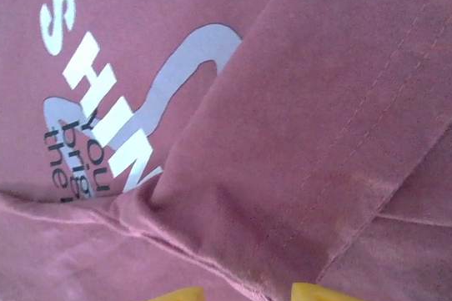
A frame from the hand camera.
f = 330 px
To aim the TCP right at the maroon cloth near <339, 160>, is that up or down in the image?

Up.

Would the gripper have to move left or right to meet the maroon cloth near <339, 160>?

Right.

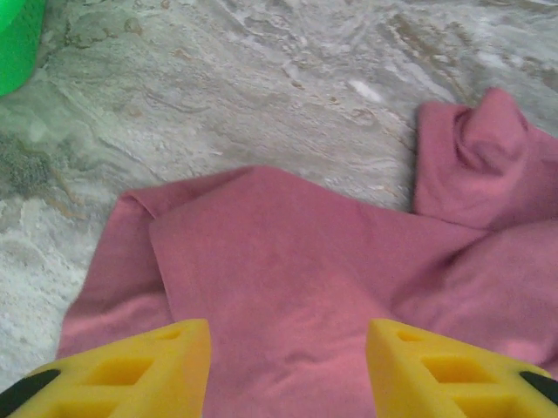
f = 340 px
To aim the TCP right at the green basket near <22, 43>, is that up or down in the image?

Up.

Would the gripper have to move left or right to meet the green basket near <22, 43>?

Left.

